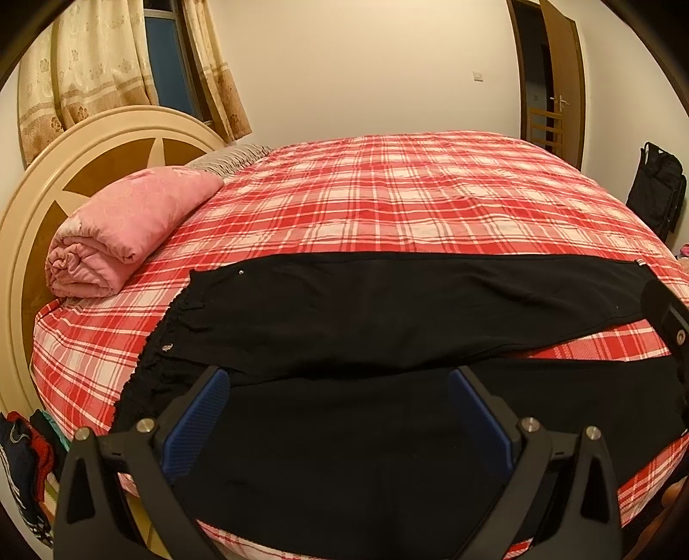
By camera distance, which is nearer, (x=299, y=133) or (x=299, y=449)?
(x=299, y=449)

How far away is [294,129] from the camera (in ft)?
5.756

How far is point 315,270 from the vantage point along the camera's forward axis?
35.0cm

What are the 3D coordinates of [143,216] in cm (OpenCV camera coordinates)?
(-44.4, -18.0, 46.5)

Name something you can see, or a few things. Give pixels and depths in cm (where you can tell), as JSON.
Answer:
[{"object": "round headboard", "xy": [86, 163]}, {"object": "rolled pink quilt", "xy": [125, 228], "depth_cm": 42.1}, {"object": "red plaid bed", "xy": [409, 194], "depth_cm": 52.2}]

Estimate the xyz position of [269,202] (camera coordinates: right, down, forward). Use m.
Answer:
(-0.165, -0.224, 0.602)

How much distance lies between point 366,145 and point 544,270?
3.202 feet

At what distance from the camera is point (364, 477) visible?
0.525 feet

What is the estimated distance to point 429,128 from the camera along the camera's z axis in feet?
6.054

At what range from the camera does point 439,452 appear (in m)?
0.164

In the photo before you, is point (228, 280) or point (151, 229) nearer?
point (228, 280)

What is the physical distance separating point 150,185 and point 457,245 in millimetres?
714

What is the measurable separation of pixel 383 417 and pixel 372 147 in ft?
3.460

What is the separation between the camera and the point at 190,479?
0.161 m

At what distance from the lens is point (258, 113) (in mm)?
1628

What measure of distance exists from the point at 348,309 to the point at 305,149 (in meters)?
1.156

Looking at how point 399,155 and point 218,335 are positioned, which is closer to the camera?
point 218,335

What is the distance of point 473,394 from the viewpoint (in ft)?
0.270
